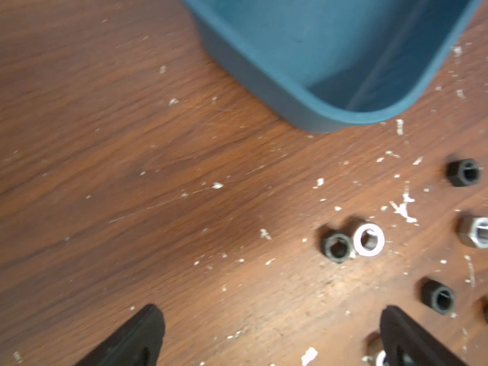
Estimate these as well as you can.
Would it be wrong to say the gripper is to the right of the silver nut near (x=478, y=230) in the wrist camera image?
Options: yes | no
yes
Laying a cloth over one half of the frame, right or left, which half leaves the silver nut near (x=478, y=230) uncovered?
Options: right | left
left
